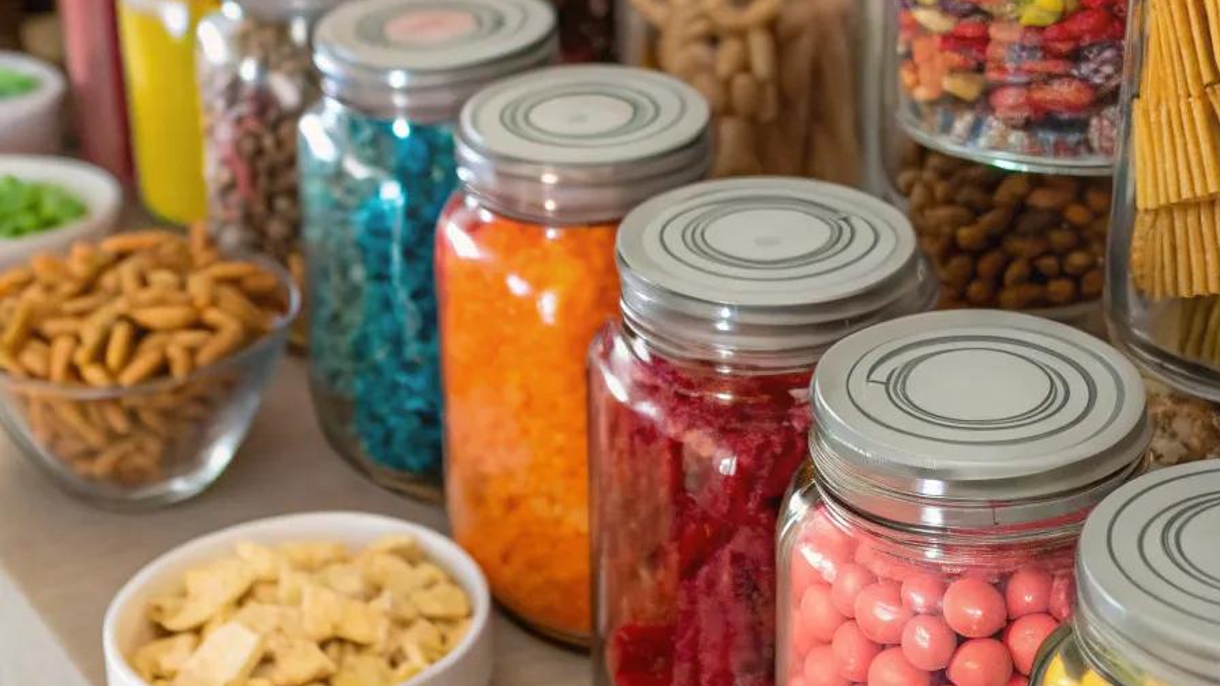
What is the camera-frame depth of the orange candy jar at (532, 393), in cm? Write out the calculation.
Opposite edges: (642, 68), (503, 609)
Physical size across the view ≈ 27.7 cm
Size in the image = sqrt((642 - 503)^2 + (609 - 68)^2) = 559 px
Focal length ≈ 2250 px
Distance from the camera = focal length * physical size / size in the image = 2250 * 27.7 / 559 = 111.5 cm
